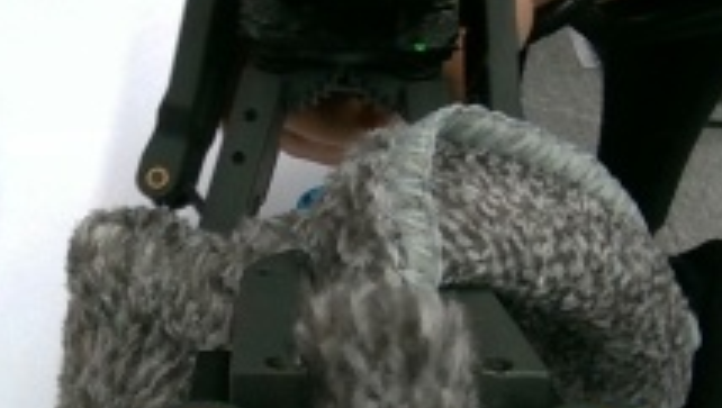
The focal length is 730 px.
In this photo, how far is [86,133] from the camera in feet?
1.108

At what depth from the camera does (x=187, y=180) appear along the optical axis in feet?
0.573

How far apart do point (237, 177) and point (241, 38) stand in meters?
0.040

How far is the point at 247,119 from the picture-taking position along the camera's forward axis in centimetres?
17.3

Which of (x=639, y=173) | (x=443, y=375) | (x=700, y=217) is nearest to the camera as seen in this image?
(x=443, y=375)

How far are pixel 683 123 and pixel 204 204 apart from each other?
1.359 ft

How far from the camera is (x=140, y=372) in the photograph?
96mm

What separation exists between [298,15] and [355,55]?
16 millimetres

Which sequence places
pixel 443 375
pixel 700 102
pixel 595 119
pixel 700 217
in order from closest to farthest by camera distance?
pixel 443 375
pixel 700 102
pixel 700 217
pixel 595 119

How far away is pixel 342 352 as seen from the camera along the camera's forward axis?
0.073 metres

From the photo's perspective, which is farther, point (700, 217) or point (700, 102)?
point (700, 217)

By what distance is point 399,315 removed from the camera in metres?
0.074

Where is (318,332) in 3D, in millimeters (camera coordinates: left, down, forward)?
(5, 13, 76)

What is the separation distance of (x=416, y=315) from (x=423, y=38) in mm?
107

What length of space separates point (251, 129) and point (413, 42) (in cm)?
4.1

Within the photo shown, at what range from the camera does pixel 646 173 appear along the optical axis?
534 mm

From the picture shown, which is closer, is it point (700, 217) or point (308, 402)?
point (308, 402)

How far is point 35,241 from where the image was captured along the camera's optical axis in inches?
11.61

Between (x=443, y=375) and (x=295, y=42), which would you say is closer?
(x=443, y=375)

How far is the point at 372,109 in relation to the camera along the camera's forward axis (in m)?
0.213

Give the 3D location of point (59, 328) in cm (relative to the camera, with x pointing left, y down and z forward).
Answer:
(11.7, 4.8, 27.0)

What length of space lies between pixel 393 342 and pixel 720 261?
427mm

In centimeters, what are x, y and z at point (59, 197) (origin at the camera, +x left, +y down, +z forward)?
(13.3, -0.3, 31.1)
